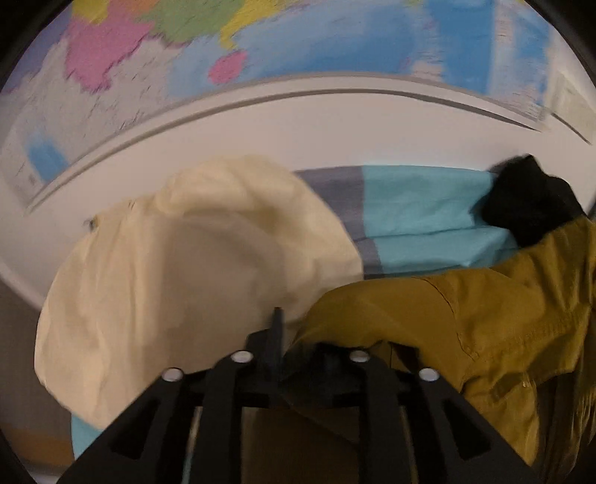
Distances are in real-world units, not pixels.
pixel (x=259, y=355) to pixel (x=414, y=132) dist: 26.4 centimetres
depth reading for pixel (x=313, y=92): 18.1 centimetres
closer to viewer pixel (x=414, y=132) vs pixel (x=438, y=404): pixel (x=438, y=404)
